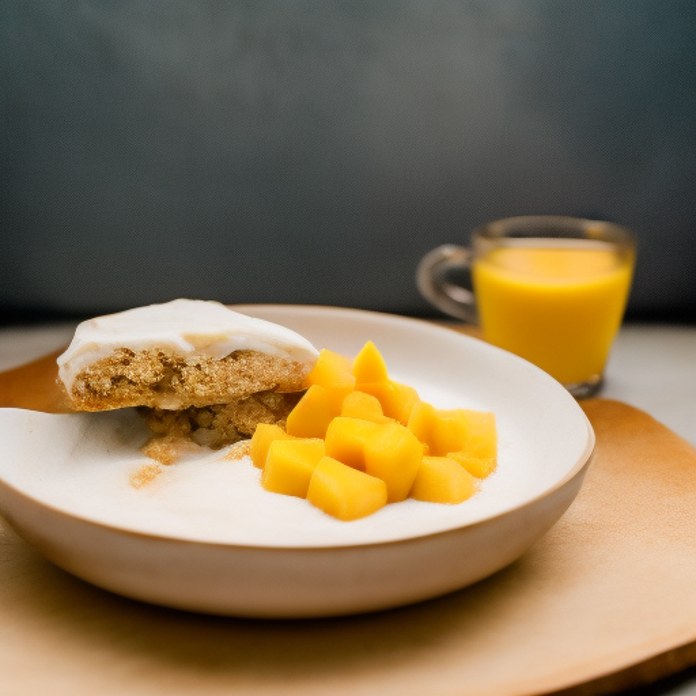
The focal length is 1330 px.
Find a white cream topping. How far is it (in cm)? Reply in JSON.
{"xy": [180, 335], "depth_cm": 47.9}
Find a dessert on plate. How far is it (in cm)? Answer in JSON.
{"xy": [189, 370], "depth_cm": 48.0}
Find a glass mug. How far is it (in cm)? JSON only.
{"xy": [541, 290], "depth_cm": 60.4}
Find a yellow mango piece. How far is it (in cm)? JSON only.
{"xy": [345, 491], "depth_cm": 42.7}
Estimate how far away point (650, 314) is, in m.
0.746
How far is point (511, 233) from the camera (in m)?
0.654
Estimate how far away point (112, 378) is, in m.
0.479
